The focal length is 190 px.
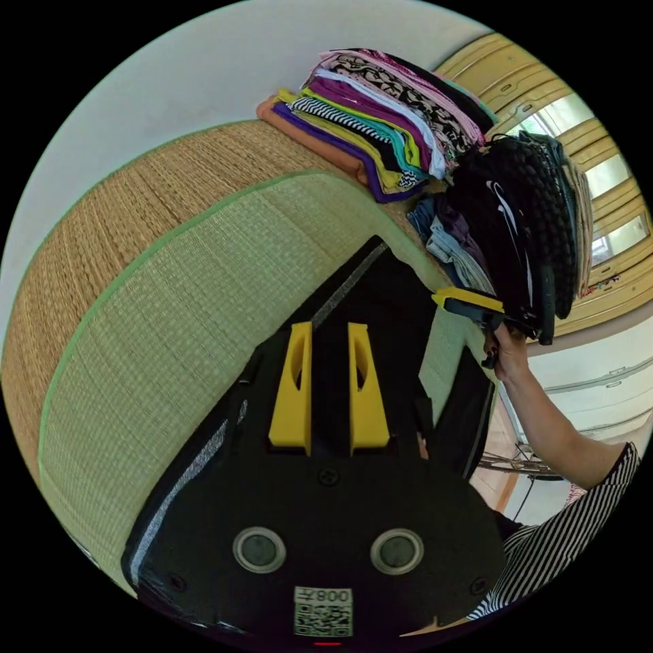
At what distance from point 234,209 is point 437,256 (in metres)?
0.473

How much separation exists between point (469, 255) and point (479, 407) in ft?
1.306

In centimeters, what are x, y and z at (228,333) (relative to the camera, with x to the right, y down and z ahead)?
(-12.4, 0.2, 21.5)

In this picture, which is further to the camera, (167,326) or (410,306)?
(410,306)

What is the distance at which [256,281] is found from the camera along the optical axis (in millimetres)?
244

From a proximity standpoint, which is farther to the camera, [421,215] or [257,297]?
[421,215]

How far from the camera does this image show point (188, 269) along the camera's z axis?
0.204 m

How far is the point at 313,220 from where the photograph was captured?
31.3cm

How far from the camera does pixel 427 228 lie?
16.76 inches

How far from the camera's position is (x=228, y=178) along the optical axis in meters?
0.257

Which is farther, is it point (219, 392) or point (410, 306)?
point (410, 306)

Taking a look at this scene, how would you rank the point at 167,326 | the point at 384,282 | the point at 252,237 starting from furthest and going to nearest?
the point at 384,282 → the point at 252,237 → the point at 167,326

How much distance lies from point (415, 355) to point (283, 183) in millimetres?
423

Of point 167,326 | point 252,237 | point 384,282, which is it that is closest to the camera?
point 167,326

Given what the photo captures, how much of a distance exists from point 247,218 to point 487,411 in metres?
0.726

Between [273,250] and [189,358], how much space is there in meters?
0.190

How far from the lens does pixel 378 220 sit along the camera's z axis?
39.6cm

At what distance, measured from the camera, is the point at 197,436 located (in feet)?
0.556

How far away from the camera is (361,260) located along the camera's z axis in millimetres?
332

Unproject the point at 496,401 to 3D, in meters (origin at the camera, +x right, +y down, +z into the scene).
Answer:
(0.550, 0.231, 0.463)

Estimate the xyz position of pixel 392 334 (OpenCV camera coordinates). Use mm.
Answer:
(108, 5, 321)

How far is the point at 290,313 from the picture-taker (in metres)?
0.254

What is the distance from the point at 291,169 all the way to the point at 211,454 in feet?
1.734
